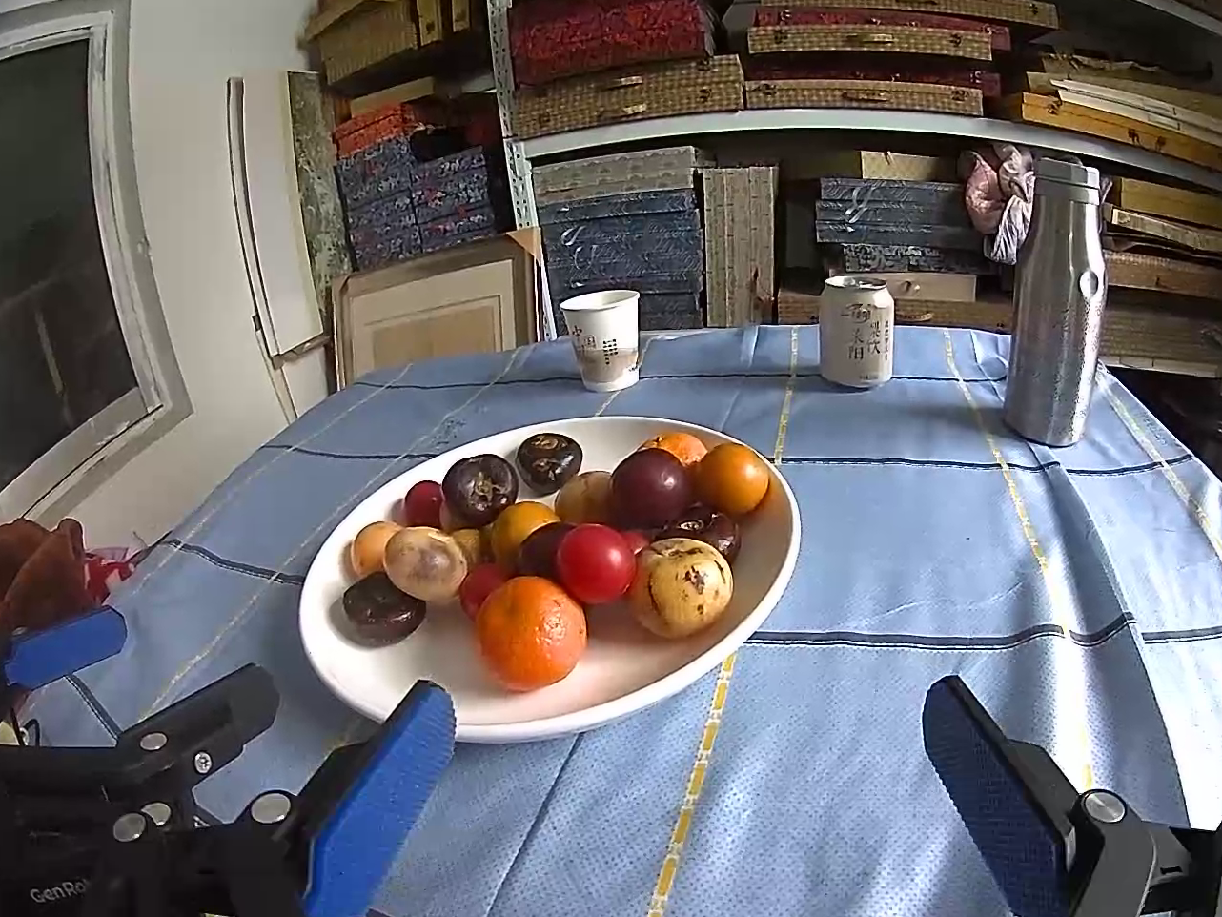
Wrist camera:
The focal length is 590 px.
If the photo were a map with north at the top, would the paper cup be north of the orange mandarin at (532, 631)? -> Yes.
A puck slides from the tall silver bottle at (1057, 304) horizontally toward the right border of the image. Will it go over the image's central vertical line? -> No.
Suppose both were swapped for identical balls at the same spots. Which ball would appear tinier, the paper cup or the orange mandarin at (532, 631)? -> The paper cup.
Would the NumPy slice img[:, img.shape[1] // 2:] include the part of the white plate at (384, 671)? -> No.
